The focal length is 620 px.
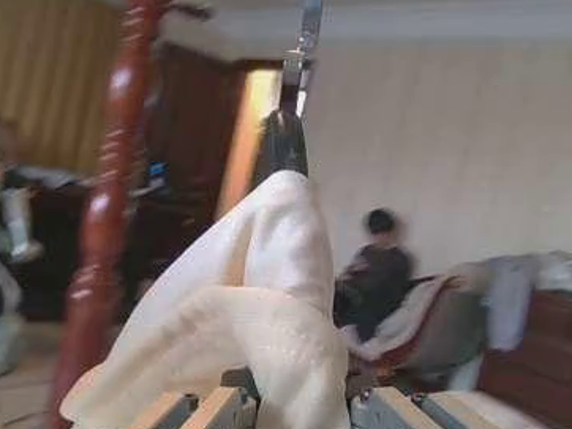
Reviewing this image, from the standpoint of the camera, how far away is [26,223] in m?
2.859

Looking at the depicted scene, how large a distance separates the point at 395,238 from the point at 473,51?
1315mm

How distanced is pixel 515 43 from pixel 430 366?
2040mm

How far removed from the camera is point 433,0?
13.692 feet

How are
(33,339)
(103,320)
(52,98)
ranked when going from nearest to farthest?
1. (103,320)
2. (33,339)
3. (52,98)

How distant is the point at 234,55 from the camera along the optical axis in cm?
558.1

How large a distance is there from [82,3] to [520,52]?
349.0 cm

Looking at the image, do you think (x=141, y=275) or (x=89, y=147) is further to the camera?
(x=89, y=147)

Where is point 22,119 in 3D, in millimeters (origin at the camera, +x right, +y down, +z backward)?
(-2146, -779, -4979)

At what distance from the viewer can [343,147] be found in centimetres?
470.0

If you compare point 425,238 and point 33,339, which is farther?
point 425,238

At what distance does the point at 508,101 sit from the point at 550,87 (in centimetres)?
25.8

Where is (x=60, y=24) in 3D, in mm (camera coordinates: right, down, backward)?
(-1857, -1569, -5072)

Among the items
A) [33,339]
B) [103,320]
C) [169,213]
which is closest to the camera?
[103,320]

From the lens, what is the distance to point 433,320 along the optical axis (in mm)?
3196

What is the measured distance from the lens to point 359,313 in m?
3.603

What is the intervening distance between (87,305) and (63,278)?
2581 mm

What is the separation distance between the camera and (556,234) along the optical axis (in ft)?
11.637

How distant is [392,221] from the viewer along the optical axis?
4.085 meters

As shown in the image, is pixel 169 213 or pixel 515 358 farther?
pixel 169 213

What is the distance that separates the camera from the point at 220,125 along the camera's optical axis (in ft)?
18.090

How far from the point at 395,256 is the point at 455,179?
0.628 metres

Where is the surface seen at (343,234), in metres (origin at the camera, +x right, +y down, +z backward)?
(0.423, 0.150, -4.609)
